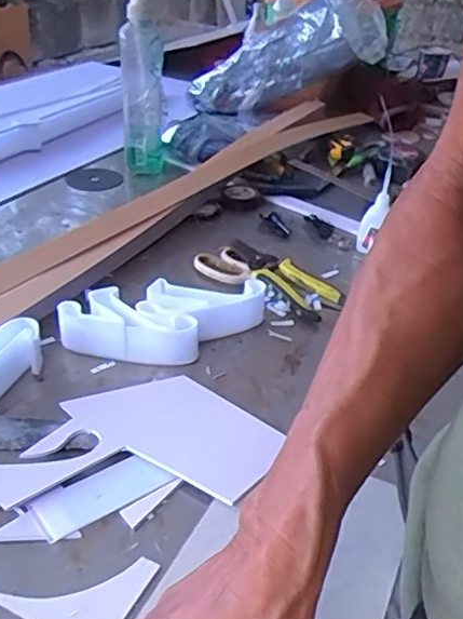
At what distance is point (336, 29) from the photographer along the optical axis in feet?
3.88

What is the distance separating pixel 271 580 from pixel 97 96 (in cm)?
118.6

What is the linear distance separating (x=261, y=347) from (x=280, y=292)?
93 mm

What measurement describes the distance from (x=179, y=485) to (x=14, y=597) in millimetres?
139

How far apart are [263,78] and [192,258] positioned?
621 mm

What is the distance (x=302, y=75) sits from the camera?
126.7 cm

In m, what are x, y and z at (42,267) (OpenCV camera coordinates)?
(-0.211, -0.047, 0.684)

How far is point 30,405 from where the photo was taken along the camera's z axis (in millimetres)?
540

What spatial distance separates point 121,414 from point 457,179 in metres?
0.32

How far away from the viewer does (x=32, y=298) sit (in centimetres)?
65.8

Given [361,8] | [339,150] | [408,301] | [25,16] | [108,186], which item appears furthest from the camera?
[25,16]

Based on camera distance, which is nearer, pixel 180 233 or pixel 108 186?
pixel 180 233

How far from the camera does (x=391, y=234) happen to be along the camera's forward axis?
34.4 centimetres

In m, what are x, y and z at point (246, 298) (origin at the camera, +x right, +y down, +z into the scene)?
(0.016, -0.011, 0.640)

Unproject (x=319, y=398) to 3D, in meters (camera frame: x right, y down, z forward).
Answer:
(0.046, 0.046, 0.317)

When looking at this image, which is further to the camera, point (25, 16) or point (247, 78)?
point (25, 16)

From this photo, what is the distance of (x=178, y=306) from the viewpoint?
61.7 centimetres

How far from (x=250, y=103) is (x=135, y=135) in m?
0.34

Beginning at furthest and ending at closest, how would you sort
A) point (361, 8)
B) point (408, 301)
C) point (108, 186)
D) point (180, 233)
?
1. point (361, 8)
2. point (108, 186)
3. point (180, 233)
4. point (408, 301)

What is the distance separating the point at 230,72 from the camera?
1.28 metres

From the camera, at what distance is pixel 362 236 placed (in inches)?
32.38

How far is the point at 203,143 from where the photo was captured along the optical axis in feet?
3.46
